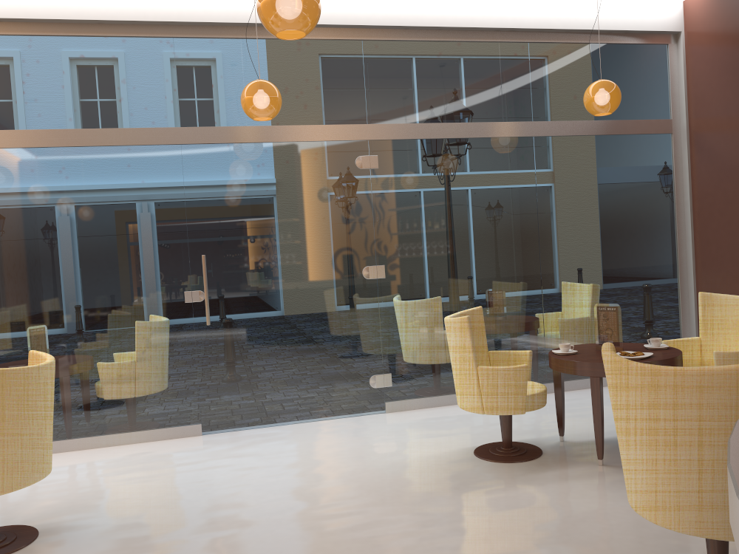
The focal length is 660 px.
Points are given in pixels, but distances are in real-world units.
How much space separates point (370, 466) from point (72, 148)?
3498 mm

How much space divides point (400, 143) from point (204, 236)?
1.95 meters

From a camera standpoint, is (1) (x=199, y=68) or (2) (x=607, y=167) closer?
(1) (x=199, y=68)

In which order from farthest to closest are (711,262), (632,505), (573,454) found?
1. (711,262)
2. (573,454)
3. (632,505)

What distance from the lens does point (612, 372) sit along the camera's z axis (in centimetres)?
264

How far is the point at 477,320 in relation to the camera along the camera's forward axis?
4.95m

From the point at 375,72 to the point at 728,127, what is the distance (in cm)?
333

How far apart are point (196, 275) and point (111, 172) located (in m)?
1.09

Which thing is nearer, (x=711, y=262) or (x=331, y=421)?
(x=331, y=421)

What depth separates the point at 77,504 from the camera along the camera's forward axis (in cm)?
416

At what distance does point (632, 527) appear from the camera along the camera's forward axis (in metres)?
3.31

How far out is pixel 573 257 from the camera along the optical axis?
21.1 feet

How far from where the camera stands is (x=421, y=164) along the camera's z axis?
19.9 feet

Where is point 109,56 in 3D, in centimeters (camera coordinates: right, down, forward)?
(-215, -182, 542)

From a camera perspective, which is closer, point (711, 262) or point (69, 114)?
point (69, 114)

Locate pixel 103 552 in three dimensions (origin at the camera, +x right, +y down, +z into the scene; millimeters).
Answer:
(-1383, 1437, 3411)

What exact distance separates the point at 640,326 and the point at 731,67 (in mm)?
2565

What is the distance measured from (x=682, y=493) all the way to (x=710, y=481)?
0.38 ft

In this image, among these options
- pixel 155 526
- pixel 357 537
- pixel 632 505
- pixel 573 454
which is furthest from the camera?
pixel 573 454

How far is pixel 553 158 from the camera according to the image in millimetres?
6372

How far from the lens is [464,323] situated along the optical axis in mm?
4339

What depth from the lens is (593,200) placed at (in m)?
6.48

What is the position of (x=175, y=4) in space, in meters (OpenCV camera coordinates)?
(-1.61, -2.27, 5.45)
